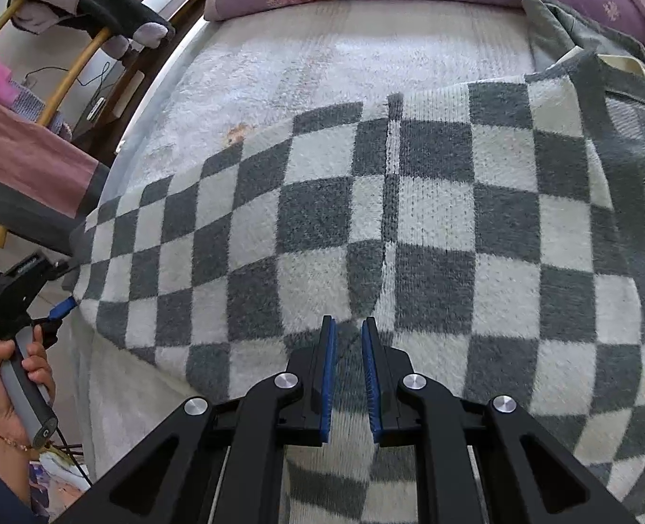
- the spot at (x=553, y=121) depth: 13.5cm
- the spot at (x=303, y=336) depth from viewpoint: 16.0cm
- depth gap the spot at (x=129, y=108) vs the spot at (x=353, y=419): 63.2cm
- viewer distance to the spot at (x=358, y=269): 15.6cm
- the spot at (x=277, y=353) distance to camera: 16.6cm
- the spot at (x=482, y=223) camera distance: 14.7cm
